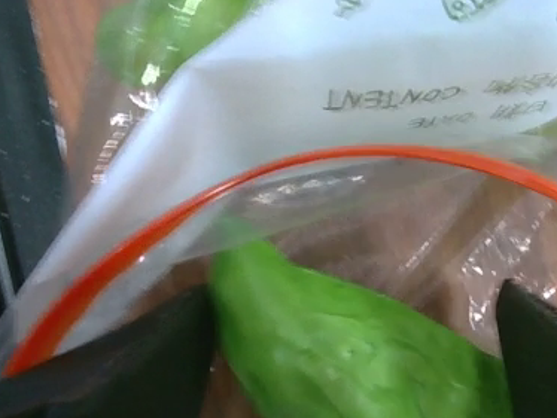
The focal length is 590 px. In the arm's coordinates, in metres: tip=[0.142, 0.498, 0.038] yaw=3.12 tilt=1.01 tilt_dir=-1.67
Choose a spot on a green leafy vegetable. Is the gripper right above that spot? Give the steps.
Green leafy vegetable: at (377, 403)
Where the gripper would land: (353, 296)
Offset right in the image ≈ 0.001 m
Offset up in the image ≈ -0.022 m
Image right, in the arm's axes = (cos(yaw), sin(yaw)) = (cos(3.12), sin(3.12)) = (-1.000, 0.022)
Image up, in the arm's axes = (-sin(yaw), cos(yaw)) = (-0.022, -1.000)
Move = offset right * image right + offset up * image up = 0.001 * (-1.000, 0.022) + (-0.022) * (-0.022, -1.000) = (-0.001, 0.022) m
Goal = tip + move = (0.142, 0.498) + (-0.001, 0.022) = (0.141, 0.520) m
Distance to move = sqrt((-0.001)^2 + 0.022^2) = 0.022 m
Lined up (within 0.02 m)? 0.022 >= 0.02, so no
